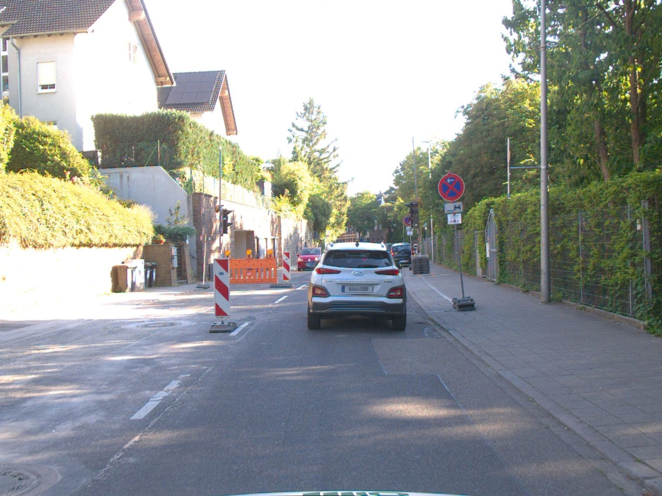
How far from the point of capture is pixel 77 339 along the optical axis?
449 inches

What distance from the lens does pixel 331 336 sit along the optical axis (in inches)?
440

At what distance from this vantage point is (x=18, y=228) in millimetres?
15860

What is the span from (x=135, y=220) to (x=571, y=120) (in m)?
15.6

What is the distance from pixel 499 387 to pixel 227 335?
5709 mm

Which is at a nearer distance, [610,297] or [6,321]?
[610,297]

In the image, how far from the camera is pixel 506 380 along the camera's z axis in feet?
25.1

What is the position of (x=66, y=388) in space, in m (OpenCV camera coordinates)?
(-2.92, 1.48, 7.36)

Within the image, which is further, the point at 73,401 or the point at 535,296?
the point at 535,296

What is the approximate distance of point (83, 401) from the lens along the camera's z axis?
6669mm

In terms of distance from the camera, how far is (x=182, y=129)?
1247 inches

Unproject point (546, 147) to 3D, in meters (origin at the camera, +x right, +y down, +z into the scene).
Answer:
(4.92, -2.19, 15.32)

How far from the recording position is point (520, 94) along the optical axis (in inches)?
1167

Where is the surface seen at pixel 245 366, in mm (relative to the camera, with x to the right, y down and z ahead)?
(-1073, 1423, 8407)

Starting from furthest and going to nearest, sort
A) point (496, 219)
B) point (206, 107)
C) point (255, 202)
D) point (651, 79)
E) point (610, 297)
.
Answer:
point (206, 107)
point (255, 202)
point (496, 219)
point (651, 79)
point (610, 297)

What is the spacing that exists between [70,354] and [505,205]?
15.2m

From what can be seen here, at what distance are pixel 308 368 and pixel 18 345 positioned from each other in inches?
208

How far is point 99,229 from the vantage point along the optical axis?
68.7 feet

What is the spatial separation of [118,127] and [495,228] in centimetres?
1894

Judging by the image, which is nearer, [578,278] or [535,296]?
[578,278]

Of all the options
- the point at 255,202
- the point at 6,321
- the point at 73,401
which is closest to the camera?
the point at 73,401

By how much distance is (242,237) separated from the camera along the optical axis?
41444mm

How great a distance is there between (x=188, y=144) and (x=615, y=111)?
22.1 metres
